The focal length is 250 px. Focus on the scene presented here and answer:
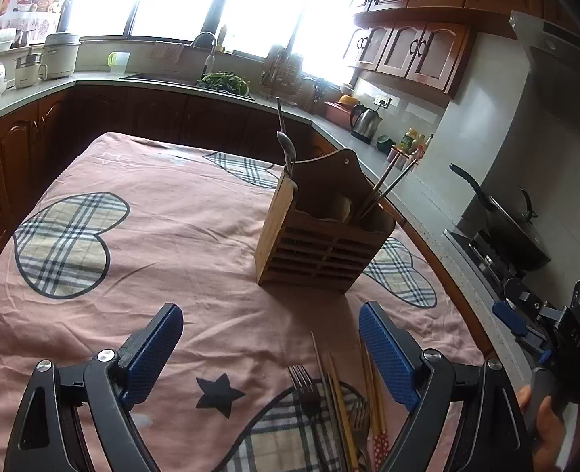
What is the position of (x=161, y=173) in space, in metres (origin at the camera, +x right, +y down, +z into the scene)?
(-0.247, -0.122, 0.427)

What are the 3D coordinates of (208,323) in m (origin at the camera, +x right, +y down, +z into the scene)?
(-0.085, 0.092, 0.241)

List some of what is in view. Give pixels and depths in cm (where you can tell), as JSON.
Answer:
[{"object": "stove", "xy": [482, 257], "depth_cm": 62.8}, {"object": "wooden utensil holder", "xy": [321, 238], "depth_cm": 29.0}, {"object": "spoon", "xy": [287, 147], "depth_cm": 25.9}, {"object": "sink", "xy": [175, 79]}, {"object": "kettle", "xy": [365, 121], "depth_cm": 144.2}]

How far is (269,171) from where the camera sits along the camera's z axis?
61.4 cm

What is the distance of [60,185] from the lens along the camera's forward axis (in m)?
0.285

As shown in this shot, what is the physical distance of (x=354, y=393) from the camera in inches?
9.24

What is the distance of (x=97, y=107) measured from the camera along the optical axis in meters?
0.927

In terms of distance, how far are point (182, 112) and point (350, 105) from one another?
3.826 feet

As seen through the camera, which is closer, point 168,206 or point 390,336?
point 390,336

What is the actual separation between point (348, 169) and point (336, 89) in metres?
1.858

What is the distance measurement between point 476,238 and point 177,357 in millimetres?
851

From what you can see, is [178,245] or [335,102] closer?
[178,245]

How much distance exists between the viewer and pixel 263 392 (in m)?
0.206

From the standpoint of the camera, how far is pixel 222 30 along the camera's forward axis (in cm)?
128.5

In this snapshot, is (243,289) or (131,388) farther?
(243,289)

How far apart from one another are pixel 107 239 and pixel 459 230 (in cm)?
102.7

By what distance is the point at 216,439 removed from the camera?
0.500 ft

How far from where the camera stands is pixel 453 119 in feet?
2.719
